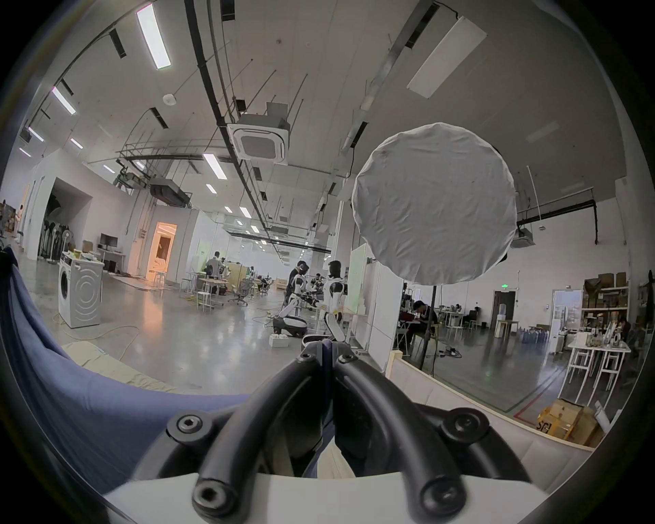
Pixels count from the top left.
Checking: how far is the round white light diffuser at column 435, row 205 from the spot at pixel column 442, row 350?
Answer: approximately 4.57 m
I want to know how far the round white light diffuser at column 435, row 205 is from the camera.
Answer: approximately 0.76 m
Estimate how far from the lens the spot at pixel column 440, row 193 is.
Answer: approximately 0.72 m
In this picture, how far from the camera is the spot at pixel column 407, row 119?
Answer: approximately 3.43 m
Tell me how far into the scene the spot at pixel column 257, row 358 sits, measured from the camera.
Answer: approximately 2.42 m
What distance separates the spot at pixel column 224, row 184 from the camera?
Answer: approximately 6.44 m
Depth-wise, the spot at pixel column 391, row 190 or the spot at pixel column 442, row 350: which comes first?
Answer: the spot at pixel column 391, row 190
